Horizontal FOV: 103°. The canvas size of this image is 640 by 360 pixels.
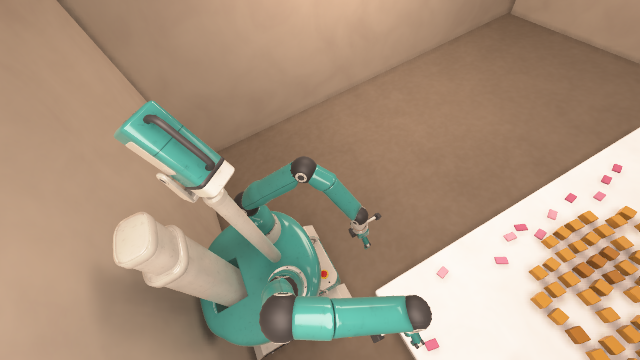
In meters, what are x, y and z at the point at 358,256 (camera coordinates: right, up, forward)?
(0.236, -0.469, 1.565)

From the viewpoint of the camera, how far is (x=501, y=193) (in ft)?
5.39

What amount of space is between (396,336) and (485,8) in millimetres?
3063

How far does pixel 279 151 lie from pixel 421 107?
4.136 ft

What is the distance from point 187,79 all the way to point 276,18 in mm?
729

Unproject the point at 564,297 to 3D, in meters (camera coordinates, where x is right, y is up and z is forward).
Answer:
(1.189, -0.571, 1.242)

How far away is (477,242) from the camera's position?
1444mm

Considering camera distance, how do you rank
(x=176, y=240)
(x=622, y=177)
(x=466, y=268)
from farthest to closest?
(x=622, y=177) → (x=466, y=268) → (x=176, y=240)

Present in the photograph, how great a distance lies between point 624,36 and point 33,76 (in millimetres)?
3679

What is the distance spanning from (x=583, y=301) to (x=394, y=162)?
1.21m

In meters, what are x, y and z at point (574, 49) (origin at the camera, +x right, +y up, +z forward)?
(2.257, 1.157, 2.265)

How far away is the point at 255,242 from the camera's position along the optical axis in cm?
88.0

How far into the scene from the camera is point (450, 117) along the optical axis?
6.755ft

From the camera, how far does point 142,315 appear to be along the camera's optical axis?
0.74 metres

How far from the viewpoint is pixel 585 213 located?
1.39 metres

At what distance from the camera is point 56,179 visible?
689 mm

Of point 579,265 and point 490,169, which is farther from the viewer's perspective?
point 490,169

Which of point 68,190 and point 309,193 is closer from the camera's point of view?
point 68,190

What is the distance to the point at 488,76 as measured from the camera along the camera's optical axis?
2249 millimetres

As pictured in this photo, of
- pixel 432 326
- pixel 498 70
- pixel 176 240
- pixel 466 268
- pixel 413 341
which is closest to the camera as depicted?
pixel 413 341

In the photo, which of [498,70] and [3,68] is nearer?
[3,68]

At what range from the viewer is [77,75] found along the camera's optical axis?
41.16 inches

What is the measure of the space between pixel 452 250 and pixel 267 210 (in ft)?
3.49
